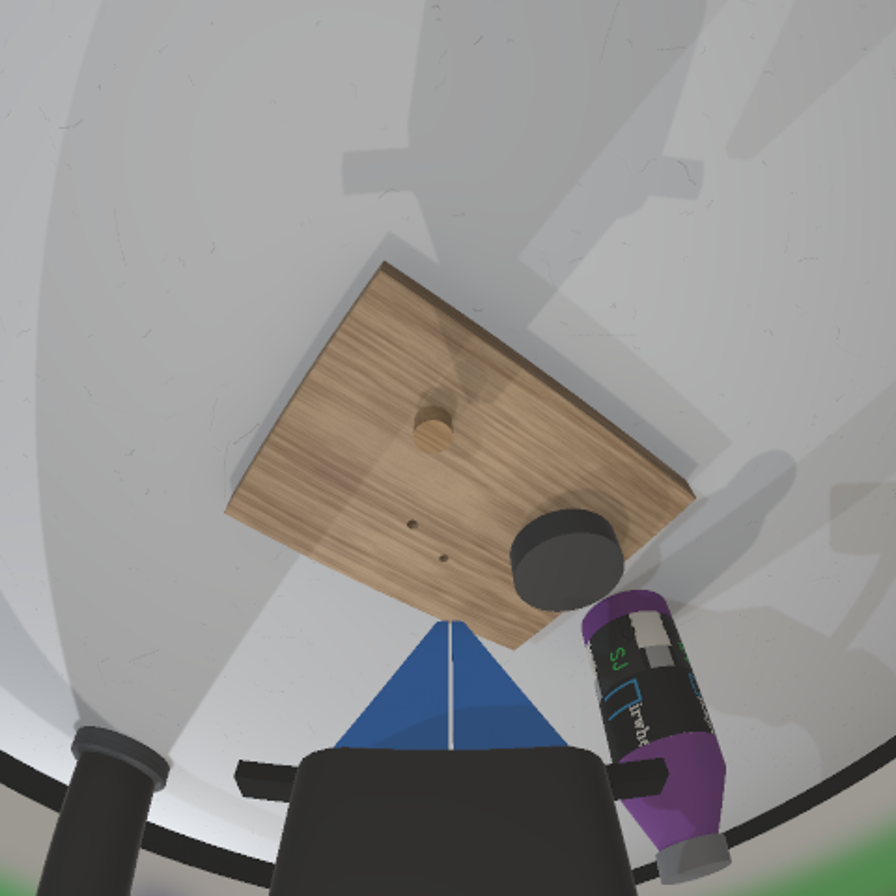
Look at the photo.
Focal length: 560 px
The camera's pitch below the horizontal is 57°.
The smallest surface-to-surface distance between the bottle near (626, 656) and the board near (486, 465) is 2 cm.
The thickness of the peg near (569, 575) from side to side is 5 cm.
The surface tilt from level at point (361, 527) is 0°.
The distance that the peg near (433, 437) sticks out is 1 cm.
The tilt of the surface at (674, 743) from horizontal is 90°.
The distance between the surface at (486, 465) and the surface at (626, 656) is 12 cm.
